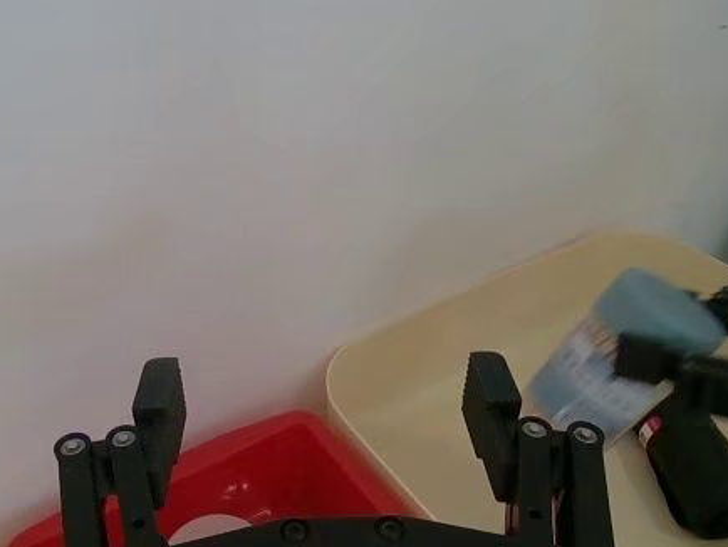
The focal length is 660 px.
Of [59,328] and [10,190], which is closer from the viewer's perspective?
[10,190]

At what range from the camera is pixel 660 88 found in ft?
1.791

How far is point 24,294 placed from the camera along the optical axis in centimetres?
26.1

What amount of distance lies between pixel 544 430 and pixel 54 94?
201 millimetres

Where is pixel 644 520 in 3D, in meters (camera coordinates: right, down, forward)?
(0.194, 0.172, 0.462)

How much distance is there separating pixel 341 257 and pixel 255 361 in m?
0.079

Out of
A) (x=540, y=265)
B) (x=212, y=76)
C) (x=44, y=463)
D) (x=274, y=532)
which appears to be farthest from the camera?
(x=540, y=265)

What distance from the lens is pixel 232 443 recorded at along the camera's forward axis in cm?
36.8

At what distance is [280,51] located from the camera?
0.290 metres

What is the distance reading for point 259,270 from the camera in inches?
13.69

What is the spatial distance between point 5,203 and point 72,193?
0.026 meters

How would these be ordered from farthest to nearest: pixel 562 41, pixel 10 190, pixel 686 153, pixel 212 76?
pixel 686 153
pixel 562 41
pixel 212 76
pixel 10 190

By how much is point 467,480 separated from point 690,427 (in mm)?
164

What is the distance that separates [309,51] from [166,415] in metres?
0.202

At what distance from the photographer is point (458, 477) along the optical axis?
475 millimetres

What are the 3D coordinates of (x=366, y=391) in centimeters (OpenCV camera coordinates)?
(0.1, 8.4, 46.3)

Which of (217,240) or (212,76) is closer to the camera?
(212,76)

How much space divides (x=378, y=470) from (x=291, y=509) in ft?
0.275

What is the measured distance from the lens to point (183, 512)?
353 mm

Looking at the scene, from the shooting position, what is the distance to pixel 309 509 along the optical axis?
39.9cm

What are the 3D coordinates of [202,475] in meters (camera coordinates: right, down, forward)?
(-0.089, 0.111, 0.351)

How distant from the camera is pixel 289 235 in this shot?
1.148ft
